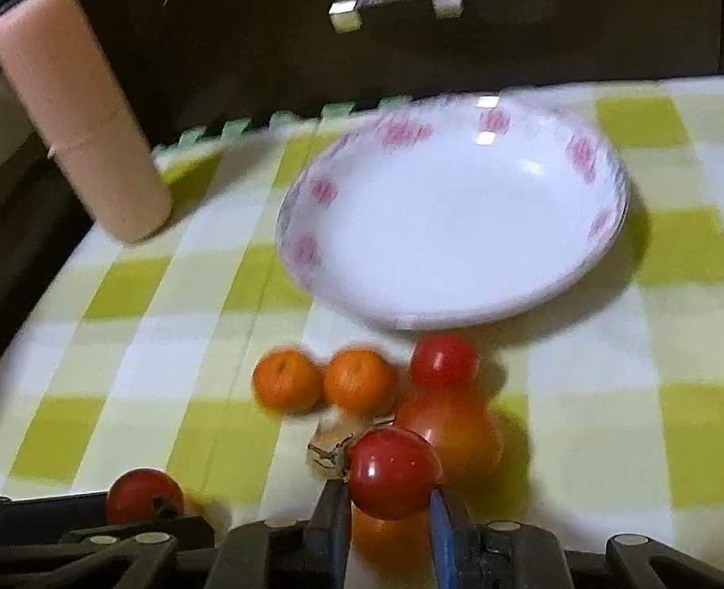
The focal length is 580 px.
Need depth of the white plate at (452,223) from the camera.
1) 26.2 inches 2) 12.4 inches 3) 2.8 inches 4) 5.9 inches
2
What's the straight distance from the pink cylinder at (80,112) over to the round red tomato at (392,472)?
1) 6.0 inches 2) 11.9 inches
2
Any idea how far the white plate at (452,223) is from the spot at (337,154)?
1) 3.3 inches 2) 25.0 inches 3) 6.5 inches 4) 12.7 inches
1
